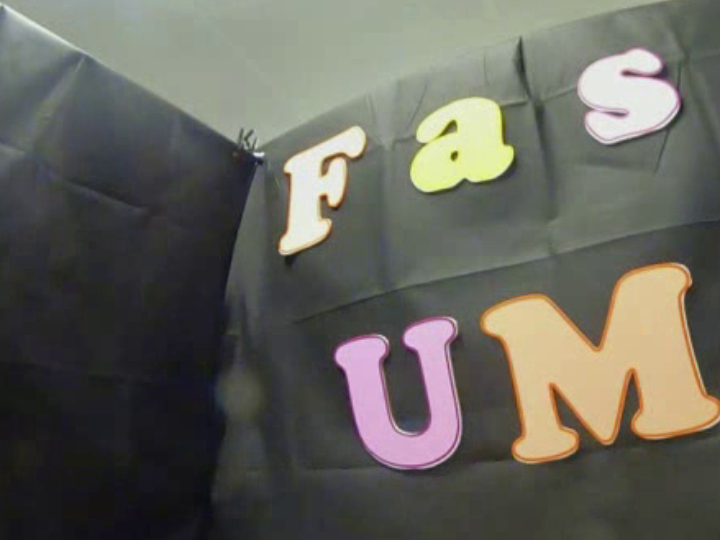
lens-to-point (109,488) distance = 38 inches
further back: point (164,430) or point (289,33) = point (289,33)
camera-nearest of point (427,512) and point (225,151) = point (427,512)
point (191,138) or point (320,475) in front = point (320,475)
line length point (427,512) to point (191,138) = 49 inches
